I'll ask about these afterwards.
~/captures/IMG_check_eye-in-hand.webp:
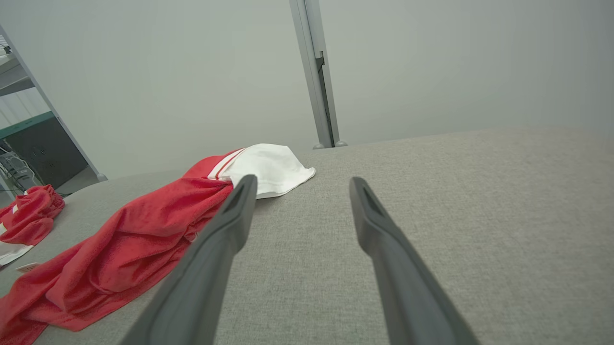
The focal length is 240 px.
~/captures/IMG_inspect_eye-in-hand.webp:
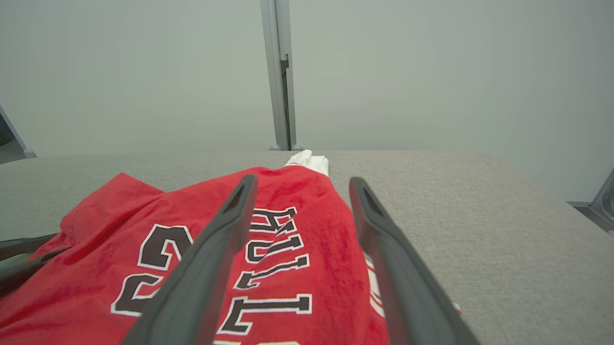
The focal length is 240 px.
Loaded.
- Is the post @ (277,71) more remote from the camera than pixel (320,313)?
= yes
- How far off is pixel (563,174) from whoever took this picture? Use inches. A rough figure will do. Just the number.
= 27
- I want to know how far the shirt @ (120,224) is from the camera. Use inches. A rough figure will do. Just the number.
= 9
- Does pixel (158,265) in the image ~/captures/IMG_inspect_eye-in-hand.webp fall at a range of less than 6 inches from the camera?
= no
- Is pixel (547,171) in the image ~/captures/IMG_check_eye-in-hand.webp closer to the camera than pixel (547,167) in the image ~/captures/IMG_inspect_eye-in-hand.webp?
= yes
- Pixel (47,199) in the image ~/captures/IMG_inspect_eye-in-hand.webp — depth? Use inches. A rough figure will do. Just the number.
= 12
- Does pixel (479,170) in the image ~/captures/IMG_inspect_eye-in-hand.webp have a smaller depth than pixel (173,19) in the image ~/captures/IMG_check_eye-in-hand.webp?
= yes
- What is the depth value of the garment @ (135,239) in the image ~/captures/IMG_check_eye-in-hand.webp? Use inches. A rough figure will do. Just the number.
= 8
